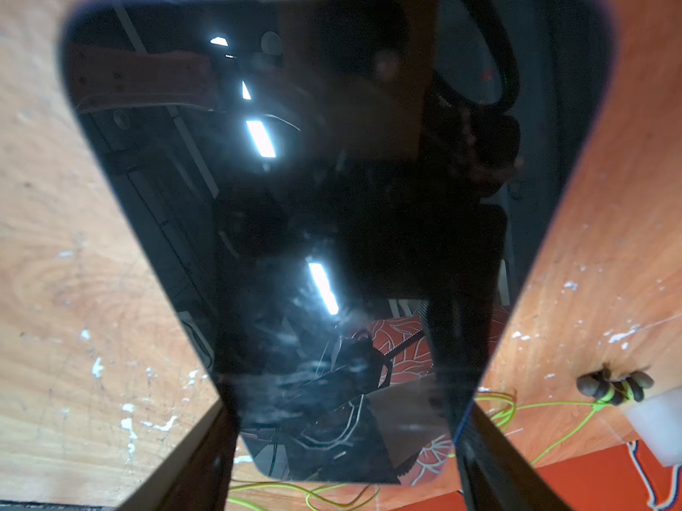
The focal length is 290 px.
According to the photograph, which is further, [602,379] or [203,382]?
[602,379]

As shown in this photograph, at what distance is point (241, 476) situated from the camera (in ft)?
0.250

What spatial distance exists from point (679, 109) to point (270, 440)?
13.3 cm

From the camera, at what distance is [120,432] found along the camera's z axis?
134 mm

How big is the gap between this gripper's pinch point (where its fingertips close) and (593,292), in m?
0.111

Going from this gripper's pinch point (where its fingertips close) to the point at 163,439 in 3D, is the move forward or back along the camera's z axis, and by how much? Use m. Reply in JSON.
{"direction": "forward", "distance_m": 0.050}

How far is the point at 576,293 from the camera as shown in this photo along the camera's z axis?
0.380 ft

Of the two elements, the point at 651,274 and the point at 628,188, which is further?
the point at 651,274

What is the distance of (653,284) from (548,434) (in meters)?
0.279

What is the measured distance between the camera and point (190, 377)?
0.110 metres

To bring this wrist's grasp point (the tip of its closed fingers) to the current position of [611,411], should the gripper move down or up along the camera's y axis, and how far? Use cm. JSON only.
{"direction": "down", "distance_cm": 9.9}

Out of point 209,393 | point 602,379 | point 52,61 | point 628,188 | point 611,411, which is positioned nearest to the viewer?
point 52,61

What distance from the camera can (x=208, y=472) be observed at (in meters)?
0.067

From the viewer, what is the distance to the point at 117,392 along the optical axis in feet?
0.358

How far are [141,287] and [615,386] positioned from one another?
28.7 cm

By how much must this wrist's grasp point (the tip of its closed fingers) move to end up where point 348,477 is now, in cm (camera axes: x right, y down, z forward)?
(0.3, 2.4, 0.4)

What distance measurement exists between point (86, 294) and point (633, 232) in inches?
6.50

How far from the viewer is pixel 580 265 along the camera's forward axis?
0.335ft

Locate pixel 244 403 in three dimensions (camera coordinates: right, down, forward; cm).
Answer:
(-2.7, 3.8, 8.0)

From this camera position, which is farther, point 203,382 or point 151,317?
point 203,382

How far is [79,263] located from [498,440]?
0.346ft

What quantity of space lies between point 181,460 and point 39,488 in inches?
7.57

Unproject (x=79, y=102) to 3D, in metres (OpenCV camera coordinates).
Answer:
(-0.044, -0.024, 0.048)

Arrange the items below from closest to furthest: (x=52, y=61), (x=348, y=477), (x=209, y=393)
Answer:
(x=52, y=61) < (x=348, y=477) < (x=209, y=393)

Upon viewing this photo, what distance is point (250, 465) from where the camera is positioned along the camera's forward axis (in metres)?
0.086

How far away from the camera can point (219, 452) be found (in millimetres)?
72

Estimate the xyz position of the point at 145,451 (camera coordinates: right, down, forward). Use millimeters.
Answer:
(-104, 98, 155)
